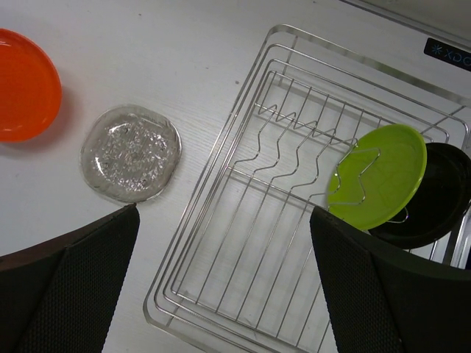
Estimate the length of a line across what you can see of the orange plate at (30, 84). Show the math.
Real size ≈ 13.7 cm
Edges: (30, 41), (30, 137)
Size in pixels = 137 - 41 = 96 px
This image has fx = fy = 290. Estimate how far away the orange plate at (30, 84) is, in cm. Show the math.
Distance = focal length * real size / size in pixels = 290 * 13.7 / 96 = 41.4 cm
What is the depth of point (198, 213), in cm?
44.0
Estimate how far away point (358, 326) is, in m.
0.09
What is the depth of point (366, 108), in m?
0.47
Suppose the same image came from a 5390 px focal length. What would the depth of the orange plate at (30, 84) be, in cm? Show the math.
Distance = focal length * real size / size in pixels = 5390 * 13.7 / 96 = 769.2 cm
